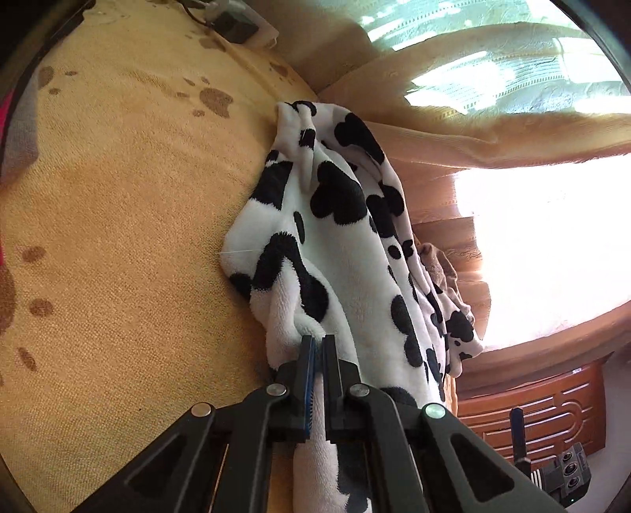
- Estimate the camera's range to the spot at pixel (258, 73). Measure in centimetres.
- 23.3 cm
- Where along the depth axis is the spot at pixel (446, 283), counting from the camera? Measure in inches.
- 18.8 in
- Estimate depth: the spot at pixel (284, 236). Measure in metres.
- 0.144 m
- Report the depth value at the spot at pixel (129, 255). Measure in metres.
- 0.095 m
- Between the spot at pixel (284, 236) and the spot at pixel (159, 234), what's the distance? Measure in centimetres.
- 7.4 cm
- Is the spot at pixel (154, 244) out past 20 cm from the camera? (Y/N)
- N
